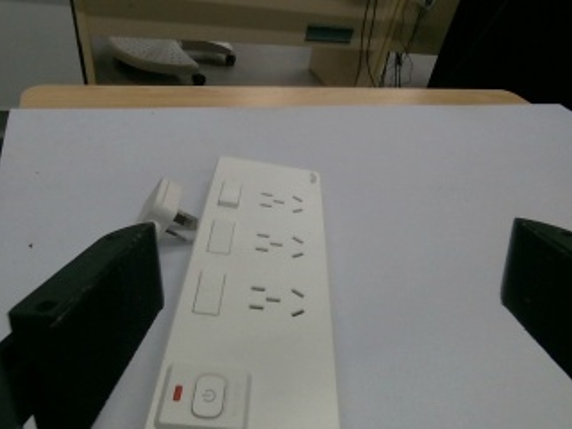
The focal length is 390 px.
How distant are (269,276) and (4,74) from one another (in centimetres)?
142.3

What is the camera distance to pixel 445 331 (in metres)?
0.26

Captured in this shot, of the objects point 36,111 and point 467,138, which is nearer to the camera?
point 36,111

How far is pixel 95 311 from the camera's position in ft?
0.23

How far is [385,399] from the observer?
215mm

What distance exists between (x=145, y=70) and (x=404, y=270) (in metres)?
1.85

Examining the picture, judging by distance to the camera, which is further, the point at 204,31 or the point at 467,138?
the point at 204,31

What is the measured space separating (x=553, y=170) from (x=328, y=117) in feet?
0.94

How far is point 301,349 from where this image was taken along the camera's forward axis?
0.660ft

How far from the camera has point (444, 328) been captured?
0.855ft

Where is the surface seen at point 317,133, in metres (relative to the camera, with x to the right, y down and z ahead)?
(0.035, -0.090, 0.430)

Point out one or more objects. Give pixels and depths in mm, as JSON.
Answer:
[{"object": "power strip", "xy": [258, 295], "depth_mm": 221}]

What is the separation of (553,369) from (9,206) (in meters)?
0.38

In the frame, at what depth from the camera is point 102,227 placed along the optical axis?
0.887ft

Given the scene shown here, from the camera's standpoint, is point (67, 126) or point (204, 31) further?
point (204, 31)

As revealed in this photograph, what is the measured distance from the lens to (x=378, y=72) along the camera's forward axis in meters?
1.73

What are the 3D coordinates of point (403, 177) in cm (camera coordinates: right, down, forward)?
(11.9, -3.7, 39.4)

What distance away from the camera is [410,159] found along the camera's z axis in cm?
42.4
